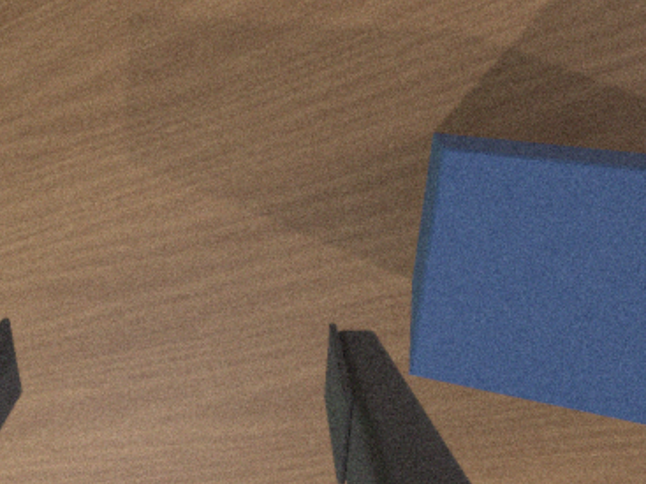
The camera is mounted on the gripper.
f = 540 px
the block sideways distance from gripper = right 9 cm
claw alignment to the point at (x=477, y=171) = right 6 cm; up 2 cm
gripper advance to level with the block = 3 cm
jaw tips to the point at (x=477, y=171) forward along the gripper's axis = 4 cm
